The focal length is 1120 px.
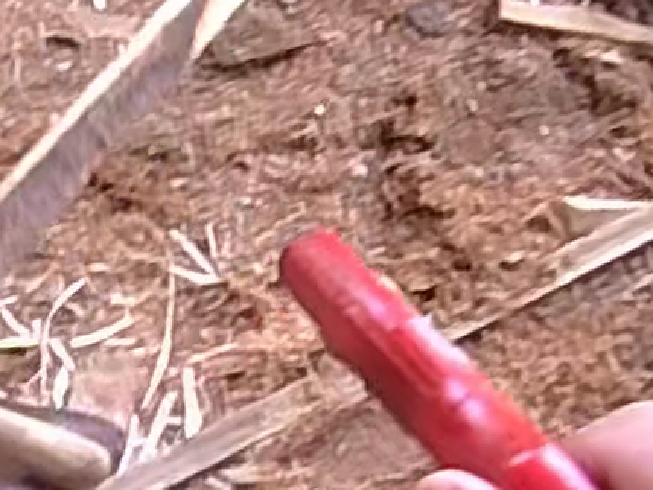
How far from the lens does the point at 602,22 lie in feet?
2.76

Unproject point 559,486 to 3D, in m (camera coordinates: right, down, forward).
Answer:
(0.042, 0.044, 0.219)

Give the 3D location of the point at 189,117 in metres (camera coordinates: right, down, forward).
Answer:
(-0.099, -0.092, 0.792)

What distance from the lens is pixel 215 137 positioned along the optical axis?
2.574ft

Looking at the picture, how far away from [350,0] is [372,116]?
0.356 feet

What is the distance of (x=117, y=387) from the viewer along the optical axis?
2.269 ft

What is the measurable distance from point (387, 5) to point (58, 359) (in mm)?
360

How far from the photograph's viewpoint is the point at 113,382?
694 millimetres

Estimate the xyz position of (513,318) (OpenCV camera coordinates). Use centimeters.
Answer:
(11.8, 4.5, 74.6)

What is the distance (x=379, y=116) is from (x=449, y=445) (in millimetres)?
568

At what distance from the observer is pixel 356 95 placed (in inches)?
31.50

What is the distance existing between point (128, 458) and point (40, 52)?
0.31m

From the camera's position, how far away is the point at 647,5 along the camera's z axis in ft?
2.94

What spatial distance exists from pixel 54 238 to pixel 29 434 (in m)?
0.15

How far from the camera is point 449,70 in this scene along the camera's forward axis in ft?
2.64

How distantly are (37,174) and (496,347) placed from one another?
12.35 inches

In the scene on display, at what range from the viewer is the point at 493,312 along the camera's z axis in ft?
2.42

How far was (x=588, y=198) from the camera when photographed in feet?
2.61
